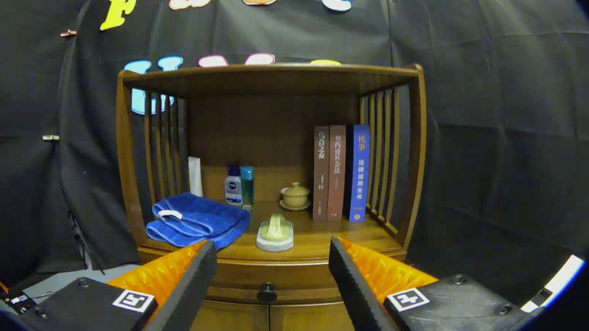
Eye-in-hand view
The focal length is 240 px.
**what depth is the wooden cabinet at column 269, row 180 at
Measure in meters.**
0.721 m.

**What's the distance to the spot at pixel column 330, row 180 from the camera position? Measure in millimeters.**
564 mm.

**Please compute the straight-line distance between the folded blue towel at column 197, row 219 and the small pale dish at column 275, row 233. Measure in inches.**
6.2 in.

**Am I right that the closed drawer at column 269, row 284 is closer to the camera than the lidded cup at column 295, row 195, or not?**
Yes.

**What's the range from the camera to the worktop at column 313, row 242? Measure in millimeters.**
474 mm.

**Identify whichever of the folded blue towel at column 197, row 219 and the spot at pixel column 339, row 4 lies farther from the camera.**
The spot at pixel column 339, row 4.

